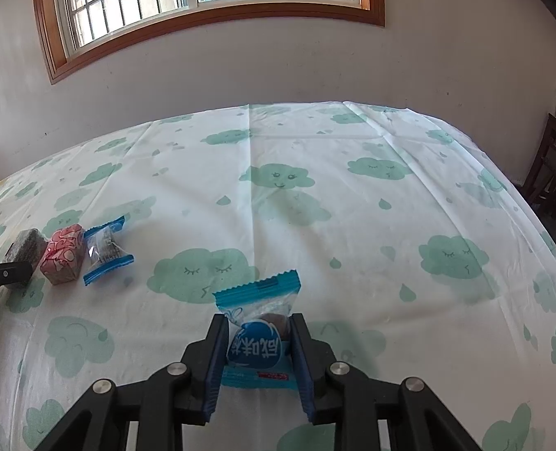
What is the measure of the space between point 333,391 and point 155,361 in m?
0.098

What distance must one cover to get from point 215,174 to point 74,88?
123.6 centimetres

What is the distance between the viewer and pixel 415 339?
116 millimetres

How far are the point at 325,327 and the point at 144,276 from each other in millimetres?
122

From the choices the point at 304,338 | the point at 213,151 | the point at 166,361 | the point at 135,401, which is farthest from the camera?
the point at 213,151

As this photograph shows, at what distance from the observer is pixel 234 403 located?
9.6cm

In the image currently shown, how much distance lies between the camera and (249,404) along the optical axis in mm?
96

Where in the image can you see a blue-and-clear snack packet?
(260, 294)

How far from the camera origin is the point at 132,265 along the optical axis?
0.158 meters

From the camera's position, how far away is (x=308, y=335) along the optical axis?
0.089m

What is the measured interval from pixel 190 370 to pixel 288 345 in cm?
4.2

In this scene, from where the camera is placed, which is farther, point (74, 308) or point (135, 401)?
point (74, 308)

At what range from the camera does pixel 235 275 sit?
15.1 cm

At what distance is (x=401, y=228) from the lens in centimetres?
18.0

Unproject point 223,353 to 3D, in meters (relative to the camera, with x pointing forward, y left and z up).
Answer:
(0.085, 0.020, -0.049)

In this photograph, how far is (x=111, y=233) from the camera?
0.540 ft

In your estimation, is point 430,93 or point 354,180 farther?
point 430,93

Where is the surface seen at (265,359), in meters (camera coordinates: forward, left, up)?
(0.090, 0.004, -0.053)
